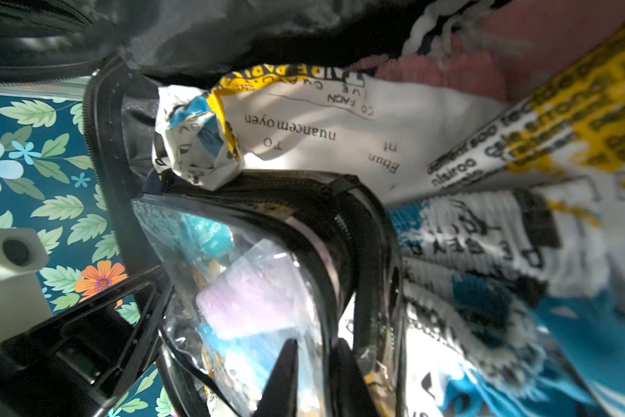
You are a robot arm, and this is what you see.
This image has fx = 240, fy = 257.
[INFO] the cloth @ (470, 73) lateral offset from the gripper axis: Right by 0.062 m
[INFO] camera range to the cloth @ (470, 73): 0.095 m
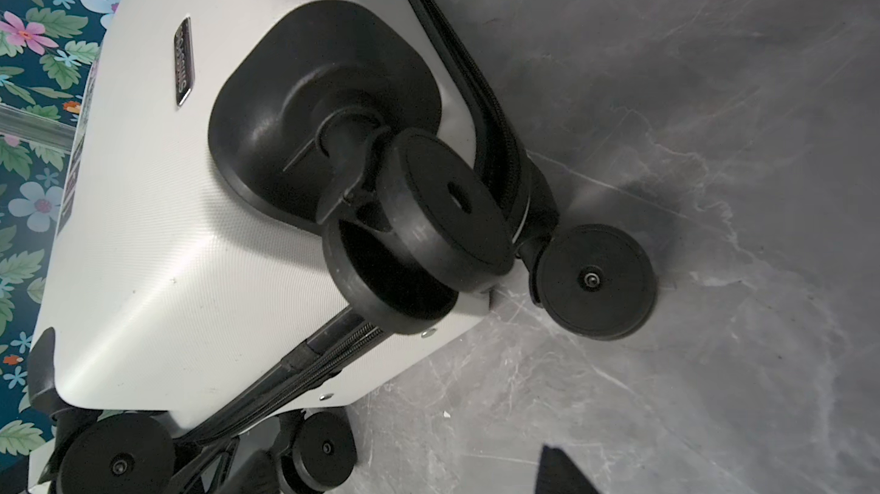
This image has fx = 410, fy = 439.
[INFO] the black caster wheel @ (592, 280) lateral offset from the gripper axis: Right by 0.109 m
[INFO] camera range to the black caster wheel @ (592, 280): 0.229 m
